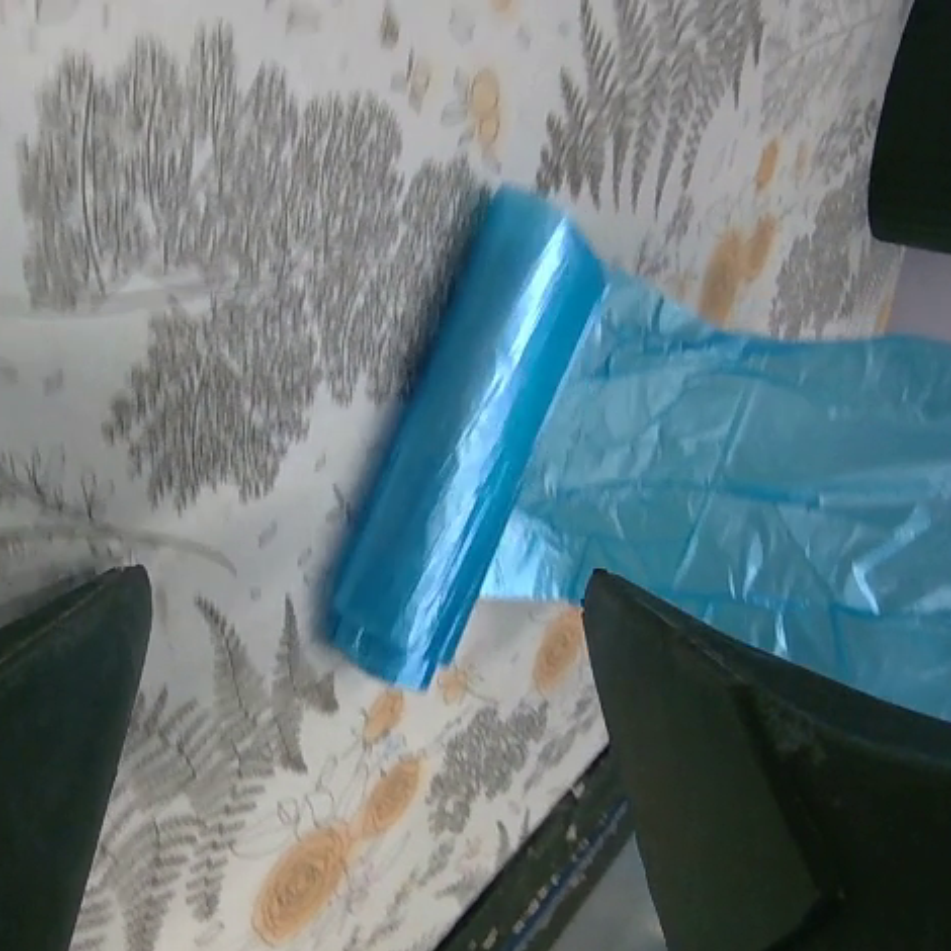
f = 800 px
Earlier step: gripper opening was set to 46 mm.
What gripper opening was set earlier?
46 mm

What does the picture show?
A partly unrolled roll of shiny, translucent blue plastic lies on a pale surface patterned with plants, with dark gripper fingers at the edges.

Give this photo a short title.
Blue plastic on patterned surface

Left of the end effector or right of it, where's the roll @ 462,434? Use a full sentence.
Relative to the gripper, the roll @ 462,434 is on the right.

